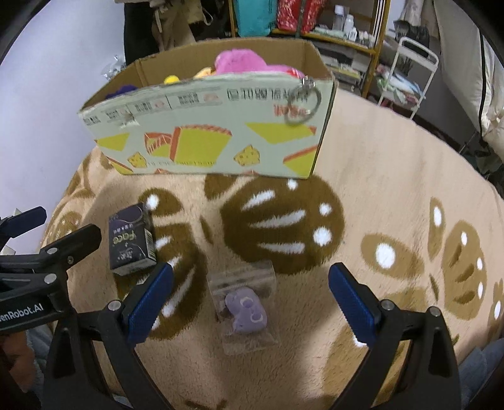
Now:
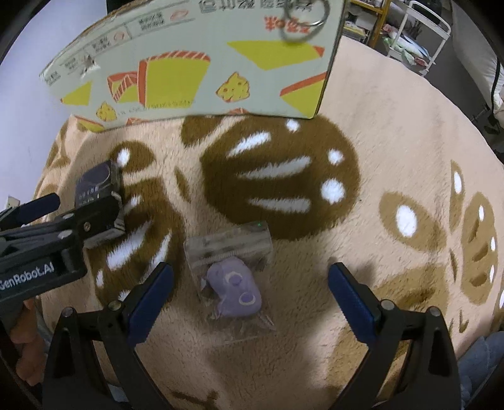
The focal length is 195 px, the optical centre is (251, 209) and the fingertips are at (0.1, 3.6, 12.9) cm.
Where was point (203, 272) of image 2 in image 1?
[221, 298]
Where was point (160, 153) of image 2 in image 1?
[187, 202]
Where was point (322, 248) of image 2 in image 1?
[313, 279]
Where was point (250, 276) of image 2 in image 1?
[258, 301]
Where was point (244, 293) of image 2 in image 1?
[254, 313]
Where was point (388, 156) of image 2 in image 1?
[370, 204]
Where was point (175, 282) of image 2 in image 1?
[197, 306]
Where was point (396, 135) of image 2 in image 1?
[378, 184]
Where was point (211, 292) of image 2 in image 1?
[228, 313]
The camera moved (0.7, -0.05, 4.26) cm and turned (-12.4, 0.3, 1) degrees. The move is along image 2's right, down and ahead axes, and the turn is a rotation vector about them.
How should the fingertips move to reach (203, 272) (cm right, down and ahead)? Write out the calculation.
Same point in image 1: (221, 298)
Lens distortion: too large to triangulate
Depth by eye: about 12.0 cm
Right of the camera: about -3.1 cm
Down from the camera: about 4.2 cm
Offset = (right, down, depth) - fingertips = (-3.1, 4.2, 12.0) - (0.1, 3.6, 12.9) = (-3.2, 0.6, -0.9) cm
Would the fingertips close on that exact spot? maybe
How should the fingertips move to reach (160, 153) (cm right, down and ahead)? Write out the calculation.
Same point in image 1: (187, 202)
Lens distortion: too large to triangulate
Depth by eye: about 14.2 cm
Right of the camera: about -7.4 cm
Down from the camera: about -4.6 cm
Offset = (right, down, depth) - fingertips = (-7.4, -4.6, 14.2) - (0.1, 3.6, 12.9) = (-7.5, -8.2, 1.3) cm
Would the fingertips close on that exact spot? no
